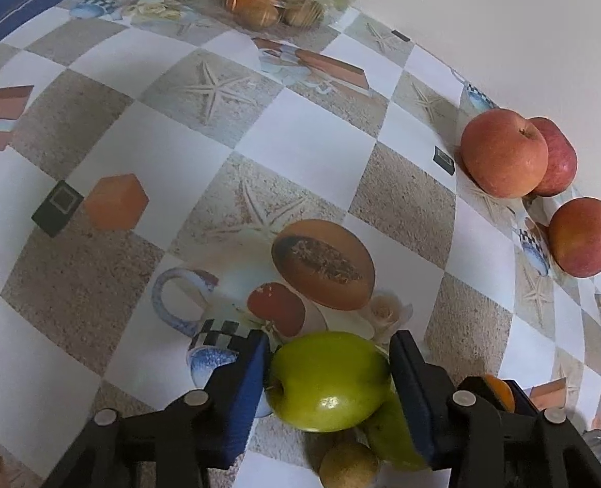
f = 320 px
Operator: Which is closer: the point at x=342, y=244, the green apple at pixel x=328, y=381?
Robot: green apple at pixel x=328, y=381
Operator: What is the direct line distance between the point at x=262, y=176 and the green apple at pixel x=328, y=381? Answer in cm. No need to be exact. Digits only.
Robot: 10
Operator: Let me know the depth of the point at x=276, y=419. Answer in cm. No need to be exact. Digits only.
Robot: 12
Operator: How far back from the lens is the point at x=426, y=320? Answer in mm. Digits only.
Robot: 157
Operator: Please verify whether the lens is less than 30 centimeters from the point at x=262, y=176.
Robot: Yep
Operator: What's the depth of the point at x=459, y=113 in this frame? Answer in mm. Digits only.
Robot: 254
